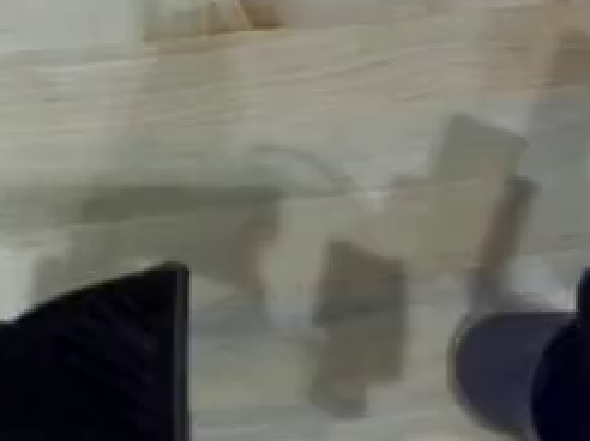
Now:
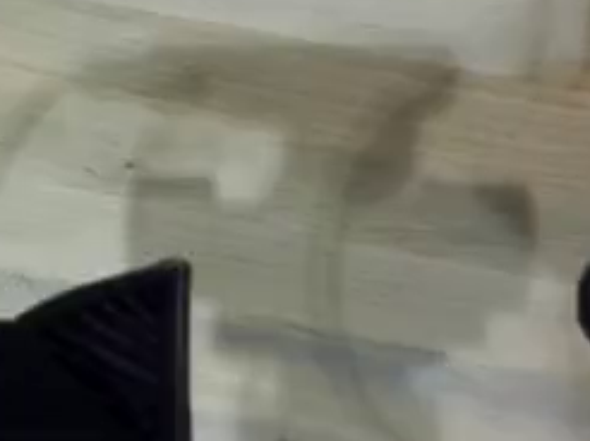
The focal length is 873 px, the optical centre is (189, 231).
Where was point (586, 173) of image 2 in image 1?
[230, 104]
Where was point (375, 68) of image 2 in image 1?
[16, 66]
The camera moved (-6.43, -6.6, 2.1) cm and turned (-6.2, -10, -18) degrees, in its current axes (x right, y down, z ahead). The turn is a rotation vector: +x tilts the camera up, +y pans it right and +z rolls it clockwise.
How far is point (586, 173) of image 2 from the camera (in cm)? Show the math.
In image 1: (230, 104)
Lens distortion: small
Corrected for the turn = (230, 104) rotated by (6.2, 10, 18) degrees = (441, 47)
Disparity in x = 441 - 586 = -145 px
Pixels from centre = 441 - 189 = 252 px
Depth = (focal length · move right - pixels from centre · move ahead) / disparity = (873 · (-6.43) - 252 · 2.1) / (-145) = (-5613.39 - 529.2) / (-145) = -6142.59 / (-145) = 42.4 cm
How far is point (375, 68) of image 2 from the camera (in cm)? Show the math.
In image 1: (16, 66)
Lens distortion: small
Corrected for the turn = (16, 66) rotated by (6.2, 10, 18) degrees = (240, -53)
Disparity in x = 240 - 375 = -135 px
Pixels from centre = 240 - 189 = 51 px
Depth = (focal length · move right - pixels from centre · move ahead) / disparity = (873 · (-6.43) - 51 · 2.1) / (-135) = (-5613.39 - 107.1) / (-135) = -5720.49 / (-135) = 42.4 cm
